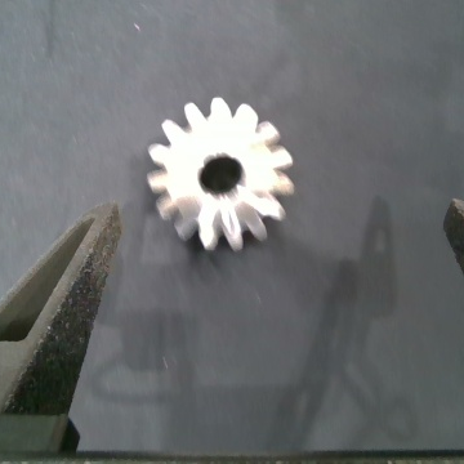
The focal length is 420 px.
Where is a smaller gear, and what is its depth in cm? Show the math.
Location: (219, 181)
Edge pixels: (221, 98), (221, 235)
Apparent span = 235 − 98 = 137 px
Physical span ≈ 4.7 cm
Distance from the camera = focal length × physical span / apparent span = 420 × 4.7 / 137 = 14.4 cm
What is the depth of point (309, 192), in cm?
17.8
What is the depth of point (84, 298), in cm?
9.7
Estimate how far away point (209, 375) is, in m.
0.19
